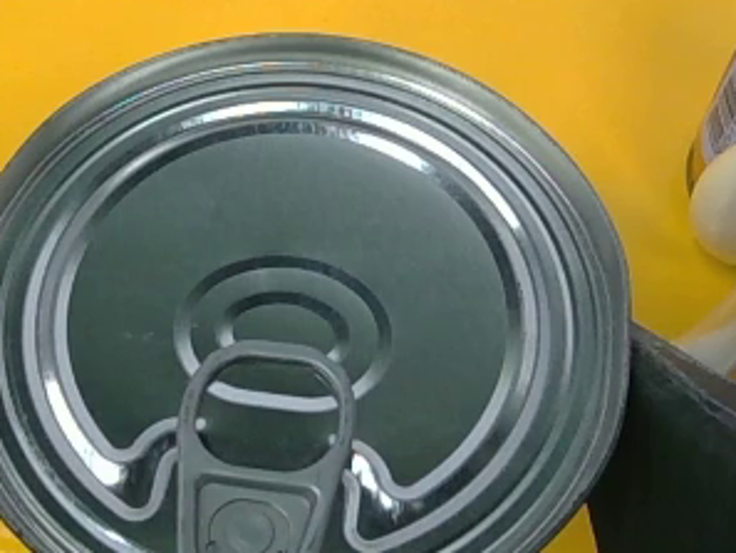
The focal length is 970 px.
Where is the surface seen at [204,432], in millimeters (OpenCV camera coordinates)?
(-18, 17, 103)

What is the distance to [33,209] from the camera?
115 mm

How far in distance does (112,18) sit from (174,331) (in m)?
0.212

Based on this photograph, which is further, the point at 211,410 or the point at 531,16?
the point at 531,16

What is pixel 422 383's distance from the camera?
0.107 meters

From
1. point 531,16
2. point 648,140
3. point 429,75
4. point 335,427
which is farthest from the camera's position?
point 531,16

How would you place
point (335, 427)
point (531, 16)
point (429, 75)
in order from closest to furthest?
1. point (335, 427)
2. point (429, 75)
3. point (531, 16)

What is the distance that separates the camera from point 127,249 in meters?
0.114

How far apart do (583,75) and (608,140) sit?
0.081 feet

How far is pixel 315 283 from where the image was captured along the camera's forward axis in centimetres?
11.3

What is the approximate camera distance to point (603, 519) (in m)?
0.136

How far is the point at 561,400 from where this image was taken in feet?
0.351

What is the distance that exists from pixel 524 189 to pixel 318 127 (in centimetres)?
2.6

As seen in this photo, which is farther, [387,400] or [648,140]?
[648,140]

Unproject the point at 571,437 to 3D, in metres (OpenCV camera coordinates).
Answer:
(0.021, 0.017, 0.106)

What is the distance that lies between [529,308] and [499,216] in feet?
0.039

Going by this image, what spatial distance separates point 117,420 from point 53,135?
3.9 cm

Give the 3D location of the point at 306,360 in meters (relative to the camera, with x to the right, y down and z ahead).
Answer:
(-0.007, 0.009, 0.108)

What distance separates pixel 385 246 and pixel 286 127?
0.020 meters

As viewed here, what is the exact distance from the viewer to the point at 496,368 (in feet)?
0.355

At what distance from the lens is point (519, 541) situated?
10.1cm

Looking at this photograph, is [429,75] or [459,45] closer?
[429,75]

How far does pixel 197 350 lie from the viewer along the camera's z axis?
109 mm
